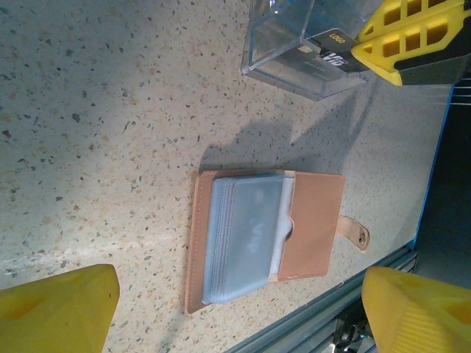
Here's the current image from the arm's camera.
- the card holder at 316,198 left/right of gripper: right
- the small strap side relative to gripper (left/right): right
- approach-axis distance from the gripper tips to the small strap (centimetres): 15.3
- forward gap from the gripper tips along the tool axis to the card holder at 316,198 (centimetres): 16.0
